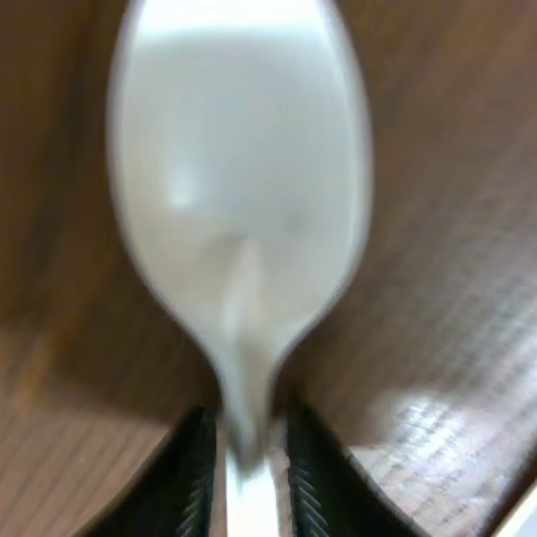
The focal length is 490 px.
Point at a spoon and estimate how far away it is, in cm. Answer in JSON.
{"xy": [239, 132], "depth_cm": 7.8}
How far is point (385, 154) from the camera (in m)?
0.078
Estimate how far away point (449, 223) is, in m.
0.080
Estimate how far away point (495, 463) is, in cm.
9.2
